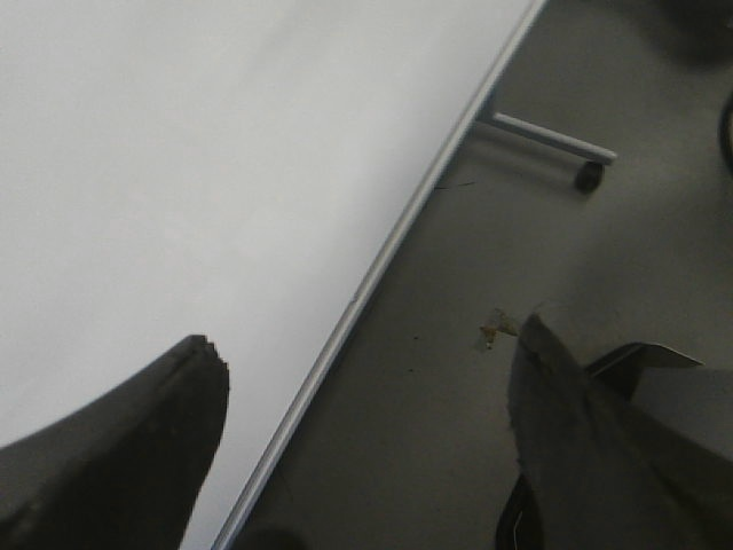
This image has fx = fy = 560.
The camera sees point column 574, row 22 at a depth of 1.410 m.
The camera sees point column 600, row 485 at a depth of 0.081 m.
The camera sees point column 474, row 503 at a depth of 1.020 m.
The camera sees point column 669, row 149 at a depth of 1.237 m.
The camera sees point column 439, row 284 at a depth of 1.196 m.
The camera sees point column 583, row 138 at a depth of 1.281 m.
